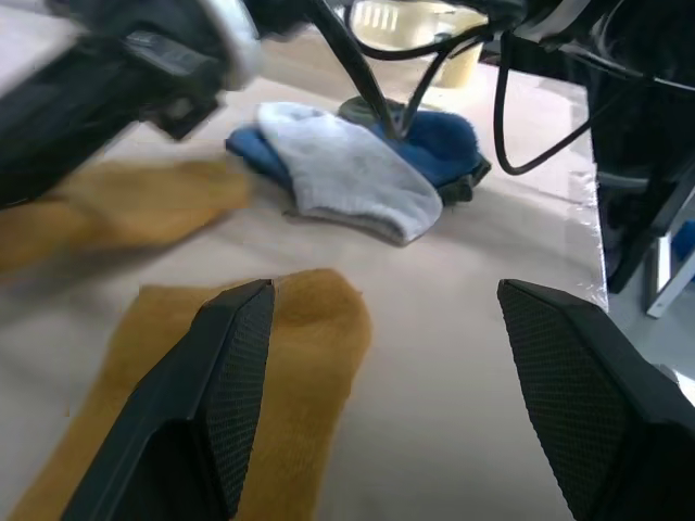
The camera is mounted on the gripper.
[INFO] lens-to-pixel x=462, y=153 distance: 29.0 cm.
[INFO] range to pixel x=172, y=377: 6.4 cm.
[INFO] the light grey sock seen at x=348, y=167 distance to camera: 26.3 cm.
